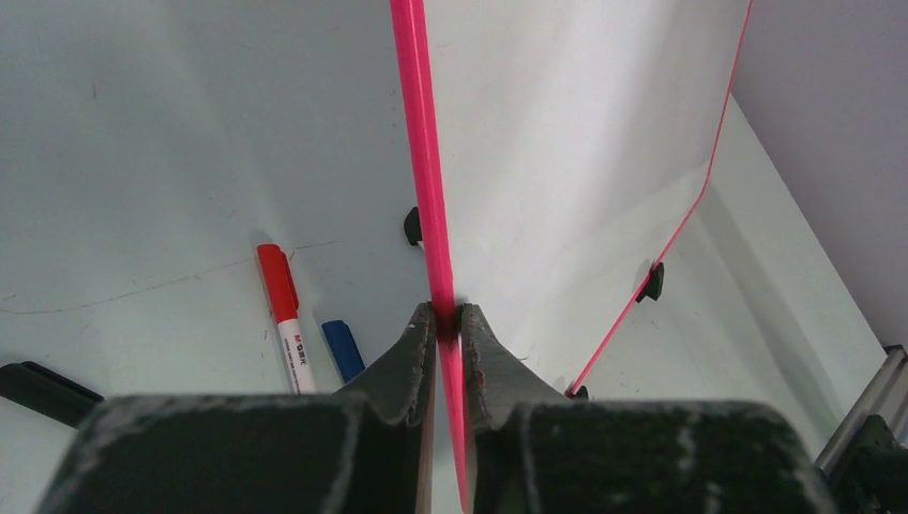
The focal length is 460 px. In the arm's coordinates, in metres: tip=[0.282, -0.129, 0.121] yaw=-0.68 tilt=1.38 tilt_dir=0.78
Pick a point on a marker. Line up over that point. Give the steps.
Marker: pixel (272, 259)
Spot straight below the gripper: (343, 385)
Offset right in the image ~ -0.047 m
Offset up in the image ~ 0.058 m
Image right, in the arm's axes = (cos(yaw), sin(yaw)) = (cos(-0.68), sin(-0.68)) = (0.778, -0.629)
Image up, in the arm's axes = (-sin(yaw), cos(yaw)) = (0.629, 0.778)
Move = offset right * image right + offset up * image up = -0.047 * (0.778, -0.629) + 0.058 * (0.629, 0.778) = (0.000, 0.075) m
Goal = tip + move = (0.282, -0.129) + (0.000, 0.075) = (0.282, -0.054) m
Distance to move = sqrt(0.000**2 + 0.075**2) = 0.075 m
Already lined up (within 0.02 m)? 0.075 >= 0.02, so no
